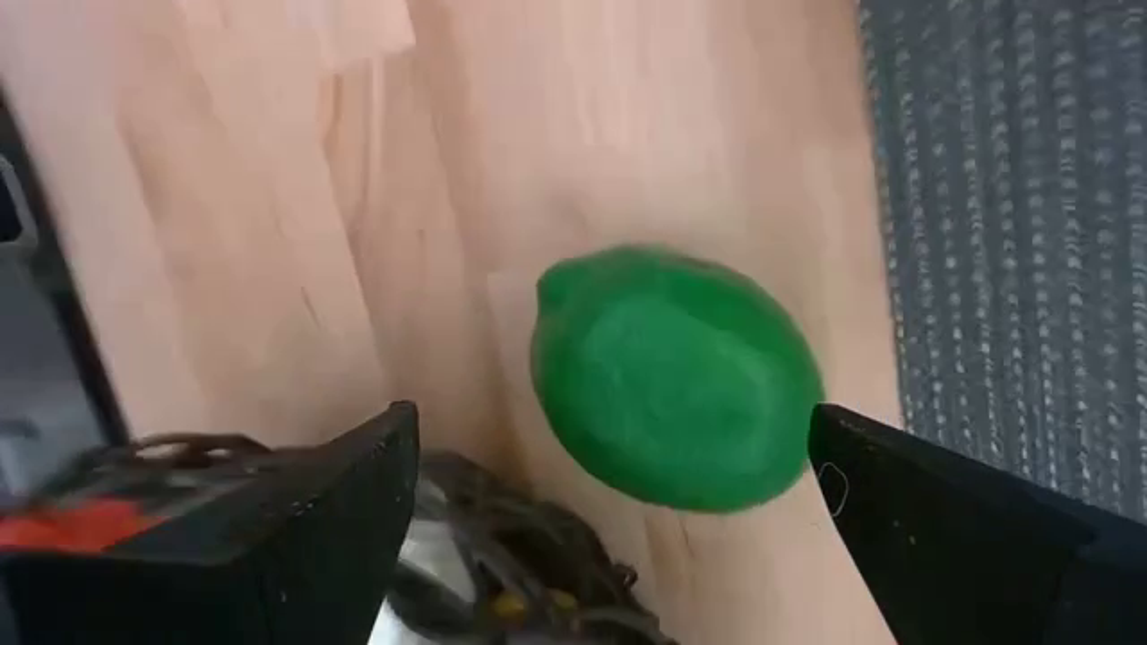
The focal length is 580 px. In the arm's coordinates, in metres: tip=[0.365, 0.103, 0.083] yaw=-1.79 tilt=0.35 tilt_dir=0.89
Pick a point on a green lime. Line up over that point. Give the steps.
Green lime: pixel (672, 378)
Spot straight below the gripper: (653, 378)
Error right in the picture ~ 0.004 m
Error up in the picture ~ 0.000 m
Picture right, in the arm's axes = (cos(yaw), sin(yaw)) = (cos(-1.79), sin(-1.79)) = (-0.217, -0.976)
Picture up, in the arm's axes = (-sin(yaw), cos(yaw)) = (0.976, -0.217)
Move = error right * picture right + error up * picture up = 0.004 * (-0.217, -0.976) + 0.000 * (0.976, -0.217) = (-0.001, -0.004) m
Goal = tip + move = (0.365, 0.103) + (-0.001, -0.004) = (0.364, 0.099) m
Length of the move = sqrt((-0.001)**2 + (-0.004)**2) = 0.004 m
Lined up before the move (within 0.02 m)? 0.004 < 0.02, so yes
